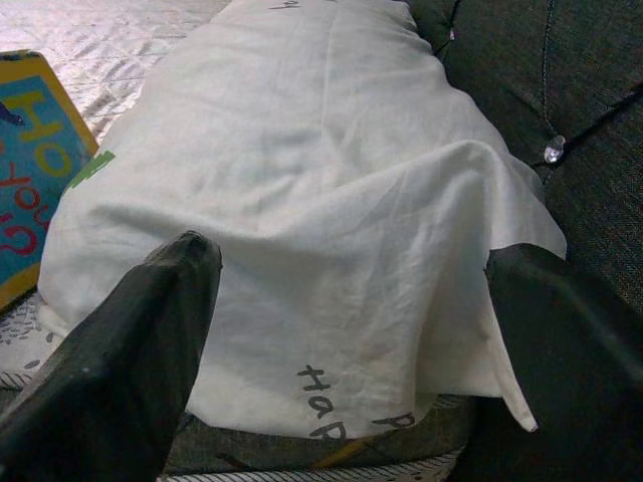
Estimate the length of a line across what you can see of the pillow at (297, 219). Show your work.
Actual size ~ 29.9 cm
Edge pixels: (53, 219), (551, 219)
Apparent size = 551 - 53 = 498 px
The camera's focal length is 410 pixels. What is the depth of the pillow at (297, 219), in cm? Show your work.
Depth = focal length * actual size / apparent size = 410 * 29.9 / 498 = 24.6 cm
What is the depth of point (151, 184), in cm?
24.1
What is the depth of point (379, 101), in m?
0.26
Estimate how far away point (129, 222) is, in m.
0.23
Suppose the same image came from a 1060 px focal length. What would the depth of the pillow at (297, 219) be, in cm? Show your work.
Depth = focal length * actual size / apparent size = 1060 * 29.9 / 498 = 63.6 cm
